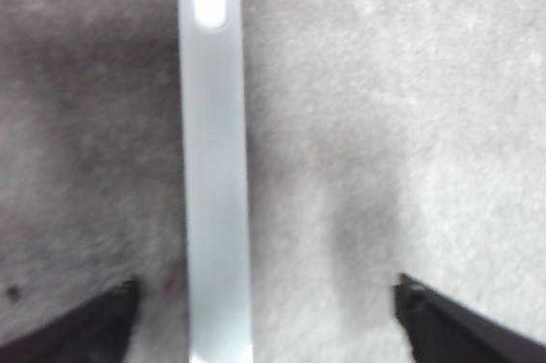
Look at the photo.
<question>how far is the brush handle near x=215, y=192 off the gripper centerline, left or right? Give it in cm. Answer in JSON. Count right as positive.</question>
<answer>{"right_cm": -1.7}</answer>
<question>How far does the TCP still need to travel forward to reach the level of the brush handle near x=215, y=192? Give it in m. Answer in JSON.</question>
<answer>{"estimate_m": 0.014}</answer>
